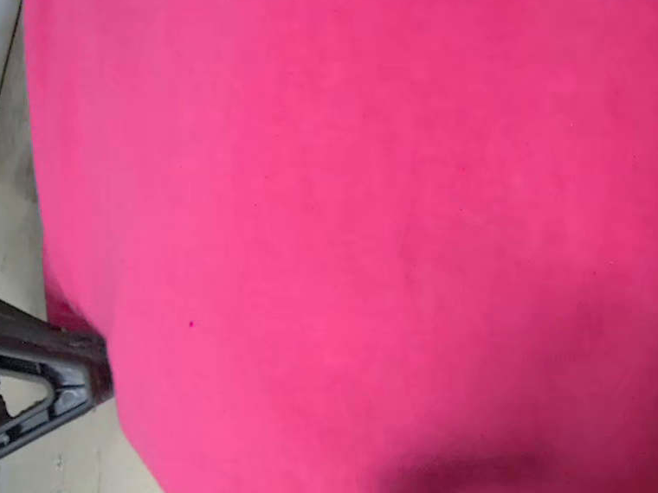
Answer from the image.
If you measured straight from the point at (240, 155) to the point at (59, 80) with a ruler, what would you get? 10.9 cm
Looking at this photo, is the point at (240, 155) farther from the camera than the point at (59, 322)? Nope
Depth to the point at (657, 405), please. 7.2 cm
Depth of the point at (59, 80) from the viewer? 20.0 cm
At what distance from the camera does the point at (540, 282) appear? 7.9 cm
